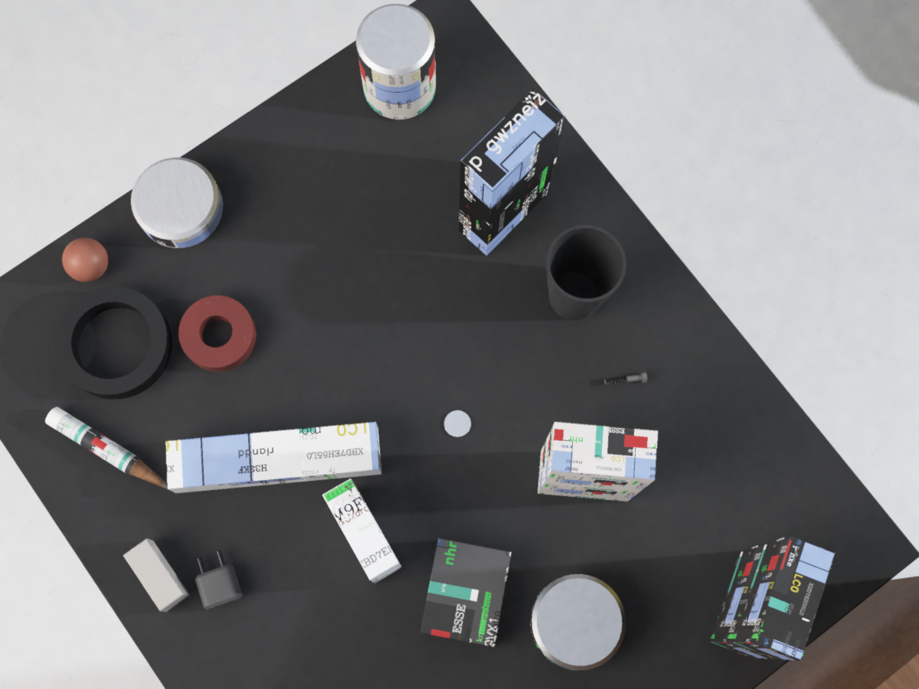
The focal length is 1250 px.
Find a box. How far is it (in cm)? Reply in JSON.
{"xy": [361, 531], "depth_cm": 110.5}
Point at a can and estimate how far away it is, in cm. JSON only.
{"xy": [577, 622], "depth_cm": 112.5}
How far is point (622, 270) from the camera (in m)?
1.126
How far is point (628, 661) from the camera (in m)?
1.152
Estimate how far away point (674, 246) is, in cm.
218.4
